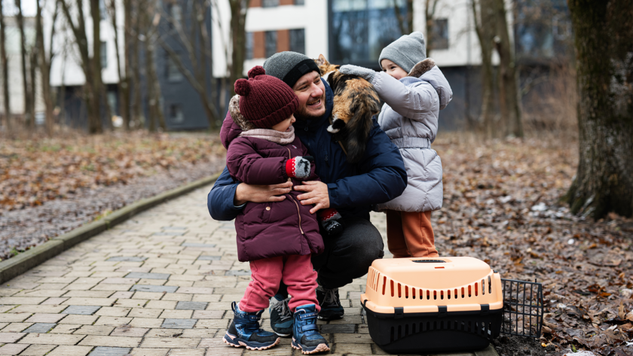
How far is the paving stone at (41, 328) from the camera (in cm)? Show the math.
Edge pixels: (23, 331), (55, 324)
True span ≈ 21.6 cm
Apparent span = sqrt((55 - 23)^2 + (331 - 324)^2) = 33 px
Focal length ≈ 550 px
Distance from the camera = focal length * true span / apparent span = 550 * 21.6 / 33 = 360.0 cm
